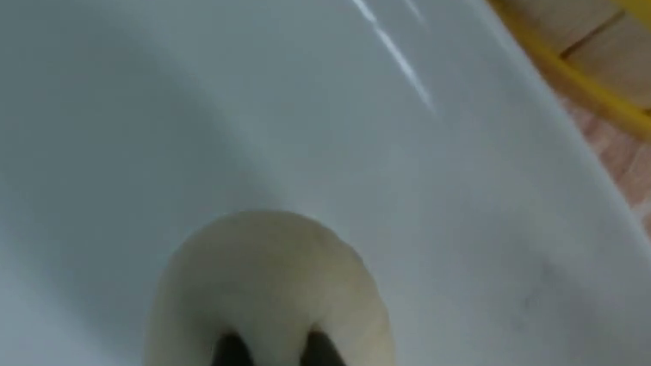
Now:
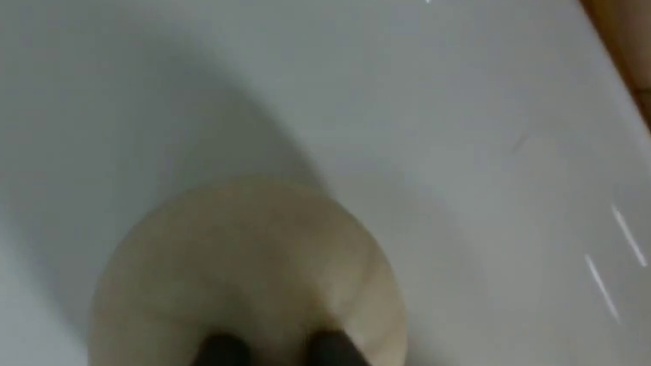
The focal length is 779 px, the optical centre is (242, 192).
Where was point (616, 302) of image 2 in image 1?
[442, 124]
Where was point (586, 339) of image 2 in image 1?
[427, 164]
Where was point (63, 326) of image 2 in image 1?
out of view
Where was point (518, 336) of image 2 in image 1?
[369, 173]
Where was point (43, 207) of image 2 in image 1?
out of view
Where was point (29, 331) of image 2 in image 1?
out of view
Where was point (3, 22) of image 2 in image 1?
out of view
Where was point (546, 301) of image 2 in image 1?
[386, 137]
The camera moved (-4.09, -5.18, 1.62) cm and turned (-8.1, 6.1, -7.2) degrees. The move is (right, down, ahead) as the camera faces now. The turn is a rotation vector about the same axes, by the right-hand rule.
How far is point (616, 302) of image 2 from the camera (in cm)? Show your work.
Same point in image 1: (442, 124)
Lens distortion: small
With the camera's turn undone = (442, 124) rotated by (8.1, -6.1, 7.2) degrees = (373, 35)
Parallax in y = 35 - 302 = -267 px
Pixels from centre = 35 - 192 = -157 px
Depth = (focal length · move down - pixels from centre · move ahead) / parallax = (779 · (-5.18) - (-157) · 1.62) / (-267) = (-4035.22 - (-254.34)) / (-267) = -3780.88 / (-267) = 14.2 cm
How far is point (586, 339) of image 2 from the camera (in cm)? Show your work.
Same point in image 1: (427, 164)
Lens distortion: small
With the camera's turn undone = (427, 164) rotated by (8.1, -6.1, 7.2) degrees = (352, 73)
Parallax in y = 73 - 339 = -266 px
Pixels from centre = 73 - 192 = -119 px
Depth = (focal length · move down - pixels from centre · move ahead) / parallax = (779 · (-5.18) - (-119) · 1.62) / (-266) = (-4035.22 - (-192.78)) / (-266) = -3842.44 / (-266) = 14.4 cm
